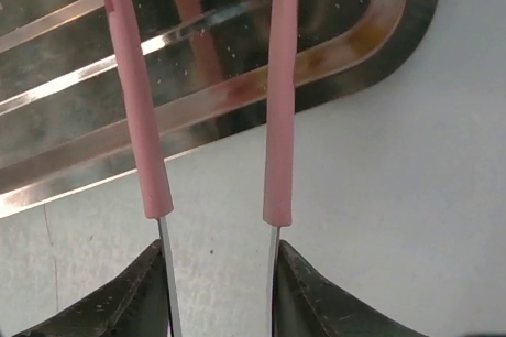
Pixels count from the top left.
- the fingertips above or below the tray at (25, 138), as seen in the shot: Below.
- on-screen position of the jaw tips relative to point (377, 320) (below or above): Above.
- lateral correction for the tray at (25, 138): Left 3.3 inches.
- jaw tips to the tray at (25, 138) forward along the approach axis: 2.7 inches.
